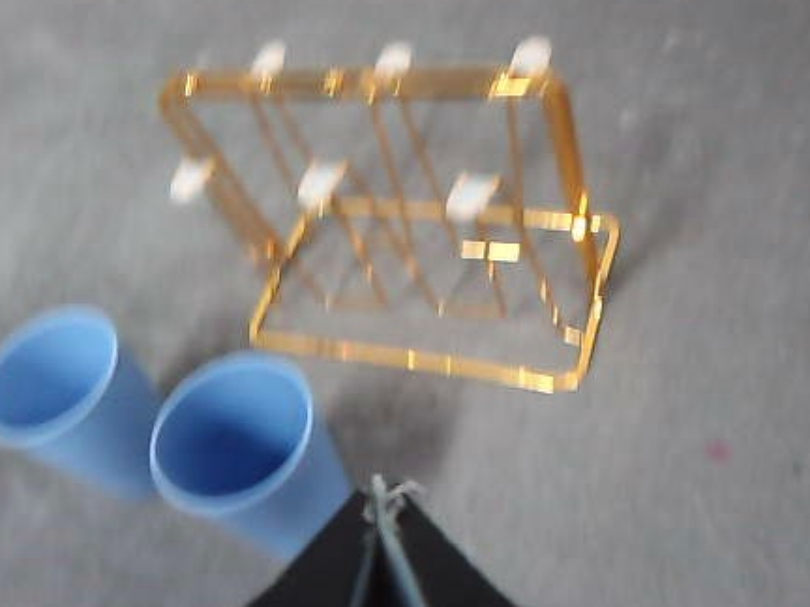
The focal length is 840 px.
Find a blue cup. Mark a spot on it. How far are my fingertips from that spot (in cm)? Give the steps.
Where the fingertips would meet: at (387, 508), depth ≈ 13.4 cm
Blue cup: at (246, 459), depth ≈ 47.1 cm
Forward = object depth - fingertip depth = 47.1 - 13.4 = 33.7 cm
Right of the fingertips ≈ -7.9 cm
Down from the fingertips ≈ 3.8 cm
Distance = √(forward² + right² + down²) = √(33.7² + (-7.9)² + 3.8²) = 34.8 cm
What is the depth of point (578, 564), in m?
0.424
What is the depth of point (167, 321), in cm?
60.5
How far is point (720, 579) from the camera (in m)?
0.401
